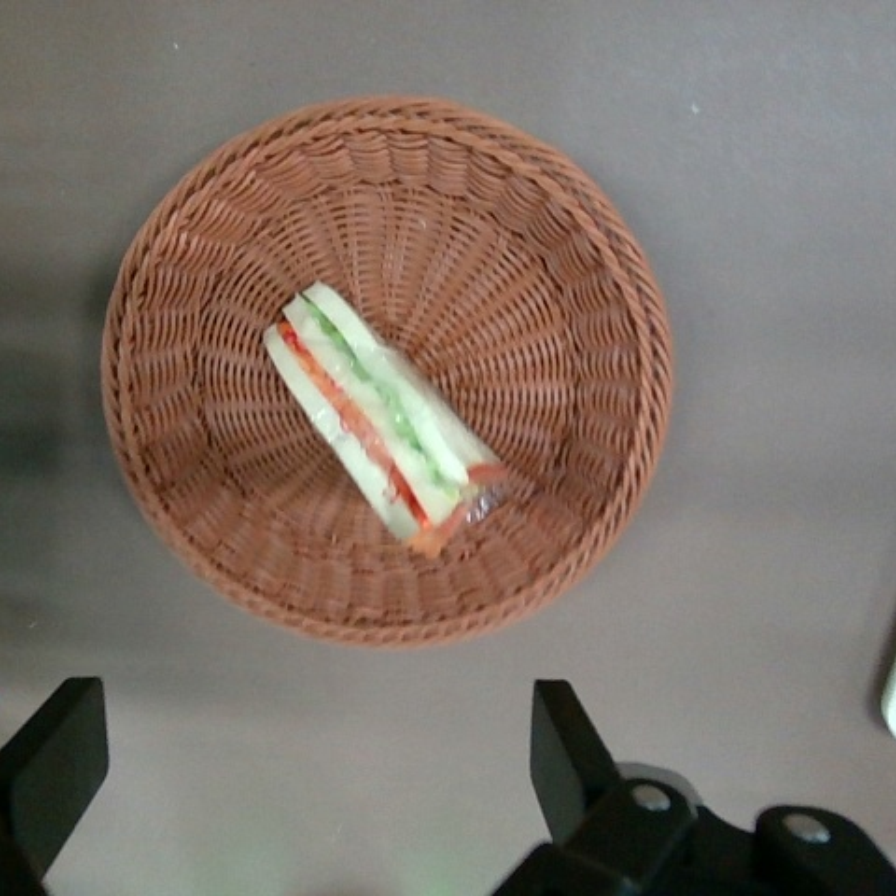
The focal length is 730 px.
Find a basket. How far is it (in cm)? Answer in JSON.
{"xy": [478, 251], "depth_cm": 38.3}
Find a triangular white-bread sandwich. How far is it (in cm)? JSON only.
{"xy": [404, 447], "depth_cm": 32.5}
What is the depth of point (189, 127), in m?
0.383
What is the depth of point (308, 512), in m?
0.446
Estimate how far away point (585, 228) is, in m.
0.335
